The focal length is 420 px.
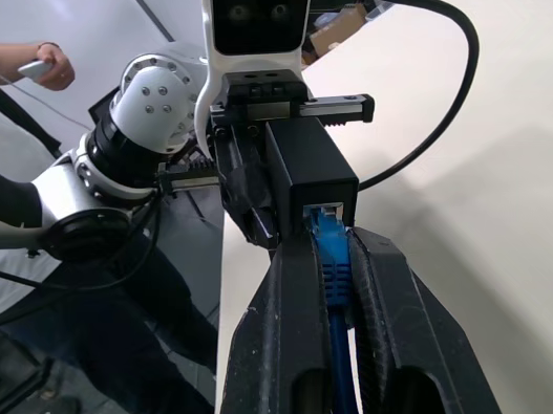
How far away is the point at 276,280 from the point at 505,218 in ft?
0.687

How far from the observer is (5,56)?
0.860 meters

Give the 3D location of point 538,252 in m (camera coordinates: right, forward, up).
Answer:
(0.135, 0.208, -0.023)

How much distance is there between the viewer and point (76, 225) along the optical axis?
301mm

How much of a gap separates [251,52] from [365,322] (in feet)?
0.474

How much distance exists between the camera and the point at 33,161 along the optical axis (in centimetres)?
77.3

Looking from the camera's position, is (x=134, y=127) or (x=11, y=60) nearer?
(x=134, y=127)

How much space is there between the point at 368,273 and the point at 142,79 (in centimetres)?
23.1

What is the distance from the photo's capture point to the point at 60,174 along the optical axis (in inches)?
12.51

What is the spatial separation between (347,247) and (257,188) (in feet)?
0.191

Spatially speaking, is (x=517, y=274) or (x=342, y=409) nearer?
(x=342, y=409)

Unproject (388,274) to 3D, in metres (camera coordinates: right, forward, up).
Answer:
(0.020, 0.072, -0.012)

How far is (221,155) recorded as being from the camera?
162mm

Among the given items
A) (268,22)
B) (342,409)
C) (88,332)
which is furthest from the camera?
(88,332)

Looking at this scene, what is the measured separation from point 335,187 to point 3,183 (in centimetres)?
26.8

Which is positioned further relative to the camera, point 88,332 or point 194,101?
point 88,332

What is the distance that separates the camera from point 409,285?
6.9 centimetres

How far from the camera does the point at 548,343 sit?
17.7 centimetres

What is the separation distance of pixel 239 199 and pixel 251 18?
7.9cm

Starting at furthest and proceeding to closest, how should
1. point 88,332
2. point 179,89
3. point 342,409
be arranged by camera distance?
point 88,332 → point 179,89 → point 342,409

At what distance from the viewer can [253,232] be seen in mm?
138

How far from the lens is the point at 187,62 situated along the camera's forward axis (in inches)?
10.21

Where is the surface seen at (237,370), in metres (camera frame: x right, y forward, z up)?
(-0.006, 0.062, -0.024)
